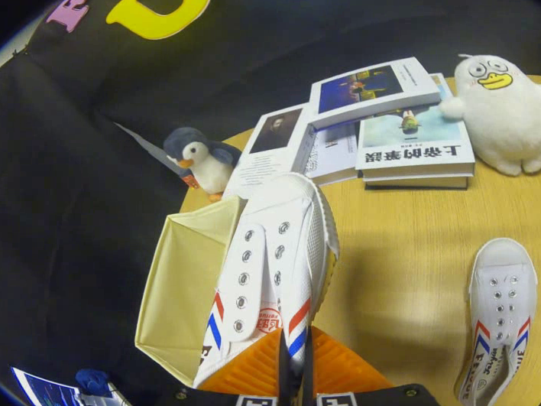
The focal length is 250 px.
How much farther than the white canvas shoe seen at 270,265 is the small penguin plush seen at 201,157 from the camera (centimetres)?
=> 40.1 cm
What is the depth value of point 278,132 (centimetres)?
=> 53.7 cm
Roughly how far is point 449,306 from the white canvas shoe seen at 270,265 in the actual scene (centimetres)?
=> 25.0 cm
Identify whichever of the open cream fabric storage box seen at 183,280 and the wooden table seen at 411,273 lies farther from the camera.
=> The open cream fabric storage box
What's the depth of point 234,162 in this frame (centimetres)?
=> 58.4 cm
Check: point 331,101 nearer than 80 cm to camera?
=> Yes
